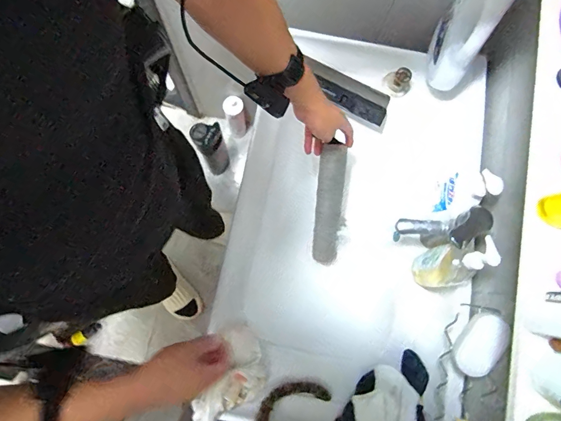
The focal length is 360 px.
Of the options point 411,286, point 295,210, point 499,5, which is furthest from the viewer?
point 295,210

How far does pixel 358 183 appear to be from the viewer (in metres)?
0.88

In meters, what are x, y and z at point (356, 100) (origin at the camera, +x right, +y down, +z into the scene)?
(0.166, -0.241, 0.783)

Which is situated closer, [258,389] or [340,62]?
[258,389]

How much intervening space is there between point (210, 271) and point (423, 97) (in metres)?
0.99

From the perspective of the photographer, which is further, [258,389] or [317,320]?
[317,320]

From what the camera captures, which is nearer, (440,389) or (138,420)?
(440,389)

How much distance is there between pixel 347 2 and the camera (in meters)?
0.74

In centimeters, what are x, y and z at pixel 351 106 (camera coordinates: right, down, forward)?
(15.5, -22.7, 78.4)

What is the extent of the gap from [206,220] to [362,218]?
0.40 meters

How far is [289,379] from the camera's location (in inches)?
26.34

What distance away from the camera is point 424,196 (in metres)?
0.82

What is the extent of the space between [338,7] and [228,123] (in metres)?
0.82

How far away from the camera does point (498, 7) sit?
1.842 feet

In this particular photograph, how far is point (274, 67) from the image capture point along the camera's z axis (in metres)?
0.52

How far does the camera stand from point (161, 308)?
1.37m

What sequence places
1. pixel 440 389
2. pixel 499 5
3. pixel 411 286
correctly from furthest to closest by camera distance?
pixel 411 286 > pixel 440 389 > pixel 499 5

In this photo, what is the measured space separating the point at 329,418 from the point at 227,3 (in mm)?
679

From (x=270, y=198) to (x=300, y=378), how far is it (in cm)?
38.3

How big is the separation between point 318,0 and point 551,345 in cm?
71.7

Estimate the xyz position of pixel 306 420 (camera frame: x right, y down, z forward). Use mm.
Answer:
(46, 372, 636)

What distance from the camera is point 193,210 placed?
933 mm

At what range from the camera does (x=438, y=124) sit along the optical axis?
0.81m
